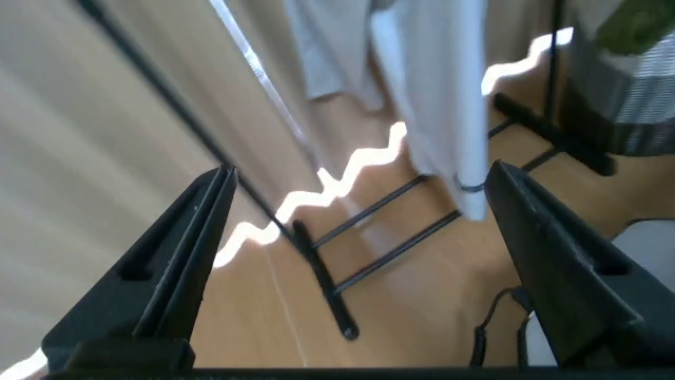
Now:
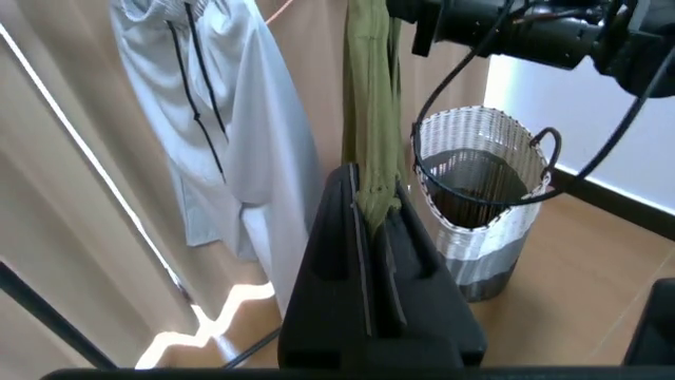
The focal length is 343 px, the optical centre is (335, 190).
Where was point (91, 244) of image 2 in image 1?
[220, 90]
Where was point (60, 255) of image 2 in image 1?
[196, 102]
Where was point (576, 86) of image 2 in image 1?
out of view
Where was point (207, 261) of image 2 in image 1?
[328, 120]
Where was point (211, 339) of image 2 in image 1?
[335, 199]
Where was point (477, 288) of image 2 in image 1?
[667, 133]
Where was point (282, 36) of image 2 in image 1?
out of view
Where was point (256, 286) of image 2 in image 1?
[379, 149]
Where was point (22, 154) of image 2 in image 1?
out of view
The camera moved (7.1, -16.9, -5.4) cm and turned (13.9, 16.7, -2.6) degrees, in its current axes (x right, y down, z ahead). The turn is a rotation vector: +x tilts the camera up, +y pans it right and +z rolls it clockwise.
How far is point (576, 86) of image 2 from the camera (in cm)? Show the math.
In image 1: out of view, so can't triangulate
Depth by eye ≈ 112.4 cm
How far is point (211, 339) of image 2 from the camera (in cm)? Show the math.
In image 1: (335, 199)
Lens distortion: small
Without the rotation = (335, 199) rotated by (-13.9, -16.7, 2.6) degrees = (227, 285)
Shift in y = 285 - 339 = -54 px
Pixels from centre = 285 - 190 = 95 px
Depth = (focal length × move down - pixels from centre × move ahead) / shift = (343 × (-16.9) - 95 × (-5.4)) / (-54) = (-5796.7 - (-513)) / (-54) = -5283.7 / (-54) = 97.8 cm
